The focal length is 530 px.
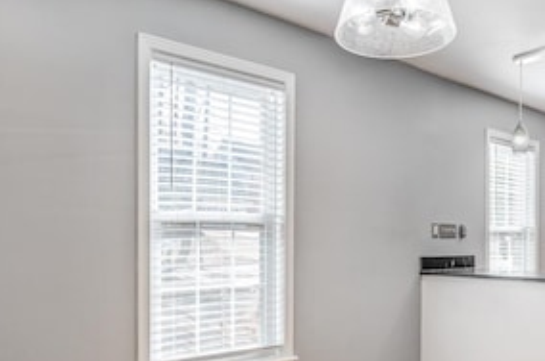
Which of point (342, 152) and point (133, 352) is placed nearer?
point (133, 352)

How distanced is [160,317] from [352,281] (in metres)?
1.33

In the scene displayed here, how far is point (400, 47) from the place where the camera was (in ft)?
6.17

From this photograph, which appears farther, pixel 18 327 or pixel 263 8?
pixel 263 8

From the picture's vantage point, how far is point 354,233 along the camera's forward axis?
3.56 meters

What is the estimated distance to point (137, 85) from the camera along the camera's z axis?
287 cm

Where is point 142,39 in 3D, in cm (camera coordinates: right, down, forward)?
(-62, -68, 292)

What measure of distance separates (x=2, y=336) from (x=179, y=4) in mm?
1848

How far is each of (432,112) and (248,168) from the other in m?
1.83

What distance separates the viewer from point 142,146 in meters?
2.84

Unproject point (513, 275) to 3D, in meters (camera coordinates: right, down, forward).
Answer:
(1.65, 0.65, 3.34)

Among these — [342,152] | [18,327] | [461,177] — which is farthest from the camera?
[461,177]

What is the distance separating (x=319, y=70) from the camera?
354 cm

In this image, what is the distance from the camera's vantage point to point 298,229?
3.30 m

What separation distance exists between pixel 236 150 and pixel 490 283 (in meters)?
1.94

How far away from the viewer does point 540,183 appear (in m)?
5.12

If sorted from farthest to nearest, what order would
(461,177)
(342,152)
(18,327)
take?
(461,177) > (342,152) > (18,327)

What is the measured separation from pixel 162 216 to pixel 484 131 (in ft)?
10.1

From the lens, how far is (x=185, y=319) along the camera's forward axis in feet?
9.46

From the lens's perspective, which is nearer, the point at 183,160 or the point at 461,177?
the point at 183,160

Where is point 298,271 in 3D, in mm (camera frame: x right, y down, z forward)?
(177, 580, 3281)

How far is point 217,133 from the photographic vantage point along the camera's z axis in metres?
3.07

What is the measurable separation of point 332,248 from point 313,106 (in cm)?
92
